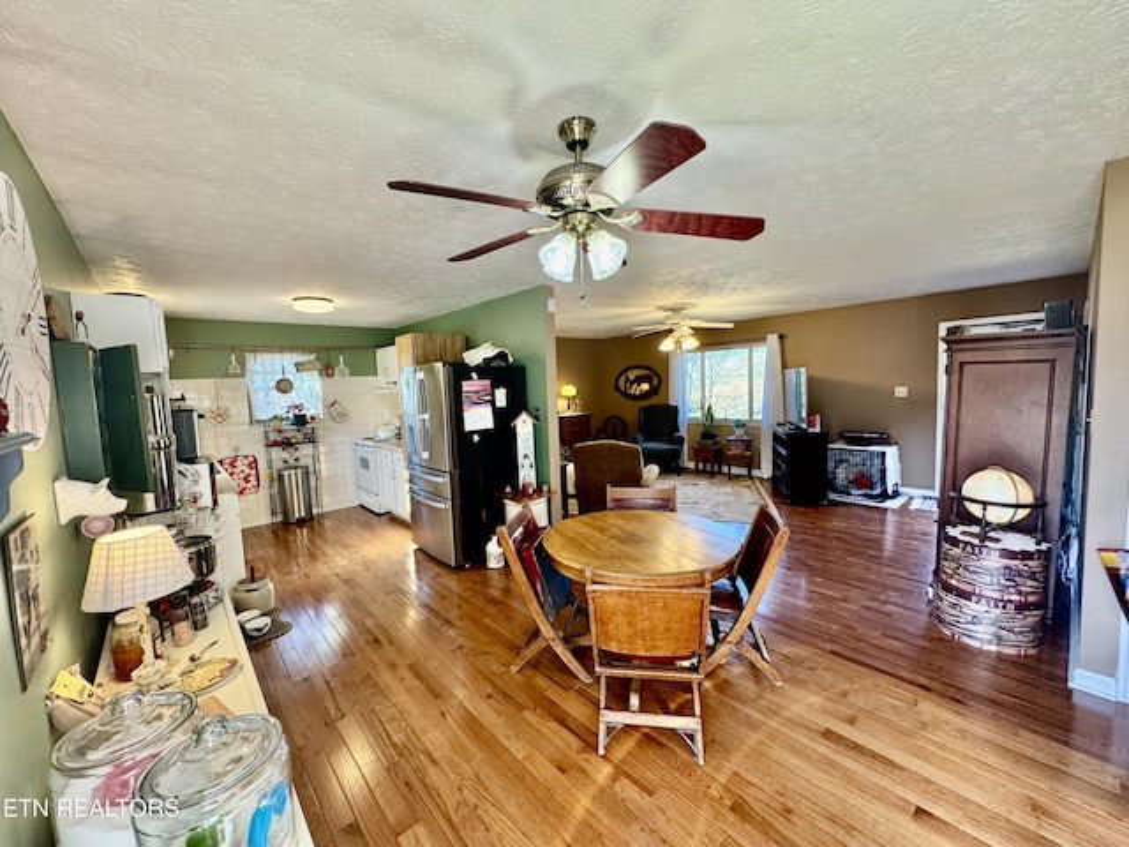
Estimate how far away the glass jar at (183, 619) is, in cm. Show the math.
Opposite edges: (178, 592), (184, 646)
True span ~ 22.3 cm
Span in pixels = sqrt((184 - 178)**2 + (646 - 592)**2) = 54 px
Focal length ~ 460 px
Distance from the camera = focal length * true span / span in pixels = 460 * 22.3 / 54 = 190.0 cm
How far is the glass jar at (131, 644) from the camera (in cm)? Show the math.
Opposite edges: (123, 611), (131, 680)
True span ~ 22.9 cm
Span in pixels = sqrt((131 - 123)**2 + (680 - 611)**2) = 69 px
Distance from the camera = focal length * true span / span in pixels = 460 * 22.9 / 69 = 152.7 cm
